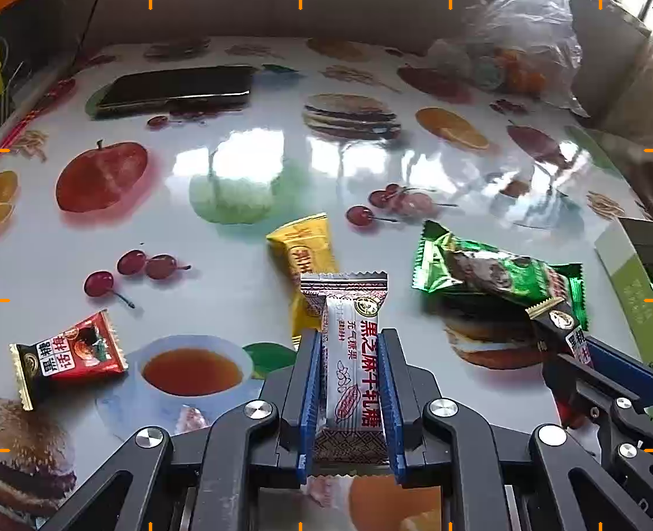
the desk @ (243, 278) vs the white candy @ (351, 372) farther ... desk
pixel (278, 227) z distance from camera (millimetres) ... 222
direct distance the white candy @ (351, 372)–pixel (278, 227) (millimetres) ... 132
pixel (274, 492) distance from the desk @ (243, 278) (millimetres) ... 115
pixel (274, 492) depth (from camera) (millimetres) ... 135
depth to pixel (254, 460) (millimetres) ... 68
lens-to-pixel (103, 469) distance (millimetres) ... 56
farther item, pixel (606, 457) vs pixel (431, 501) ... pixel (431, 501)
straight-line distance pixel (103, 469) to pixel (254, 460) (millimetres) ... 34
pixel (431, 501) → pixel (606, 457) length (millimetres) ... 88
